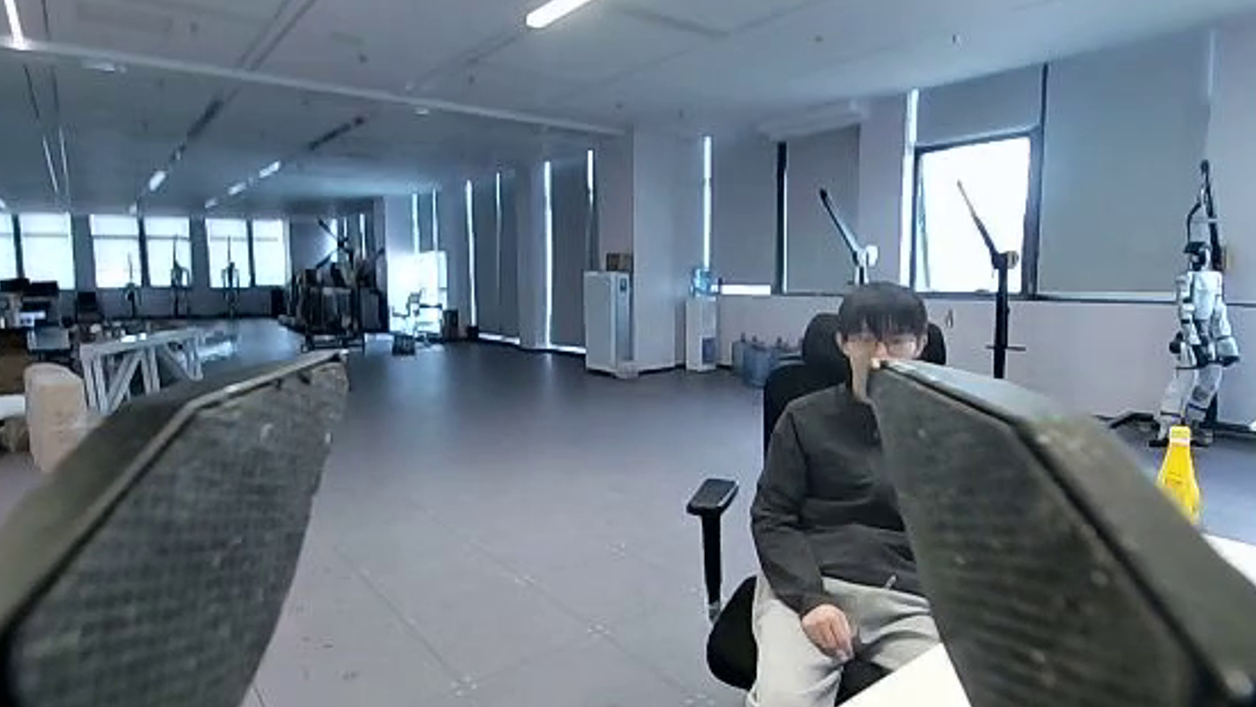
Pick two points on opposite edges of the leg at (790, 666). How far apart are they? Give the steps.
Physical span ≈ 14.2 cm
Endpoints: (758, 664), (840, 670)
Span in pixels = sqrt((840 - 758)^2 + (670 - 664)^2) = 82 px
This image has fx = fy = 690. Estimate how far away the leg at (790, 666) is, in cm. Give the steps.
Depth = focal length * physical span / span in pixels = 690 * 14.2 / 82 = 119.5 cm
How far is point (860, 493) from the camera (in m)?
1.362
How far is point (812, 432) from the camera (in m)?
1.421
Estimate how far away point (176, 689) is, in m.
0.062
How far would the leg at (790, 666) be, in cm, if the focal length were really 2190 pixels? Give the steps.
Depth = focal length * physical span / span in pixels = 2190 * 14.2 / 82 = 379.2 cm
